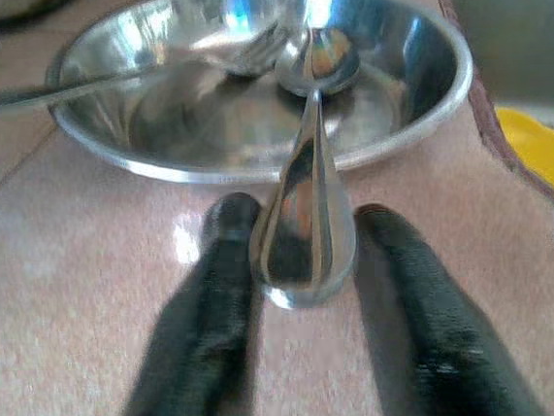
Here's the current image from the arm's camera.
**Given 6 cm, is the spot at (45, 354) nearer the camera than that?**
No.

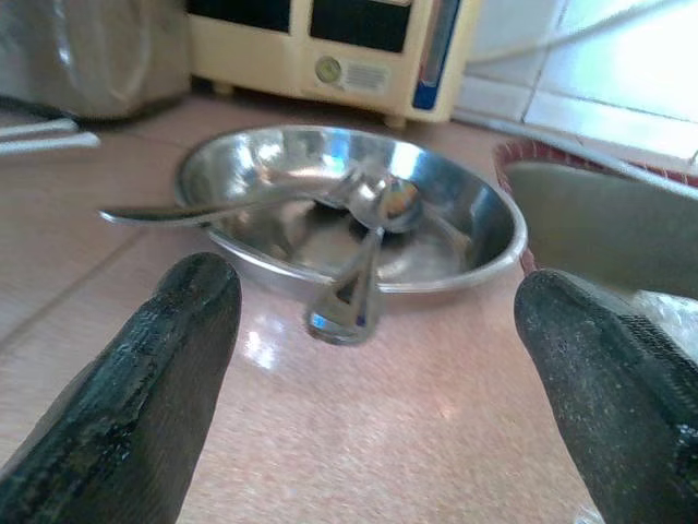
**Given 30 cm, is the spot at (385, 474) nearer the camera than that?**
Yes.

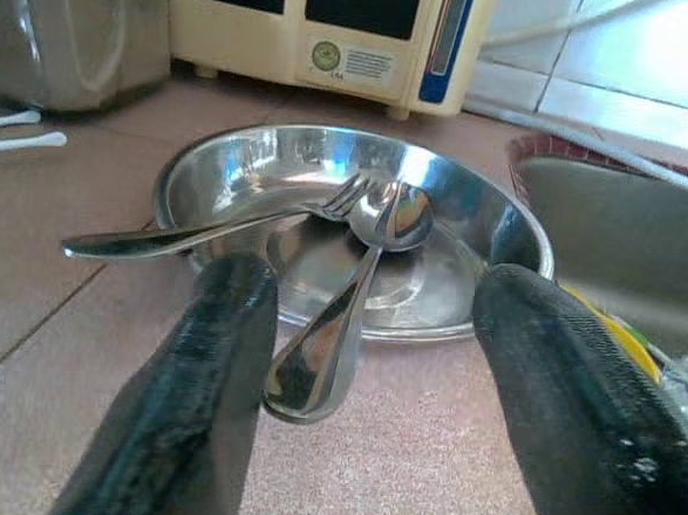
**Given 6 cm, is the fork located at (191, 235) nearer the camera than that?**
No.

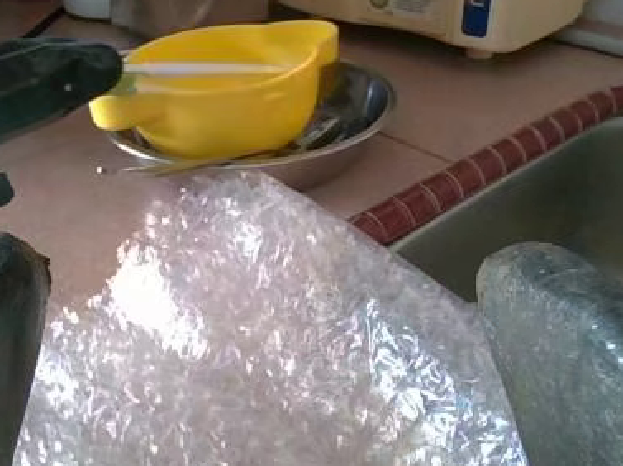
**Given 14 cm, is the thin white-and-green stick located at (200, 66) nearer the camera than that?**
No.

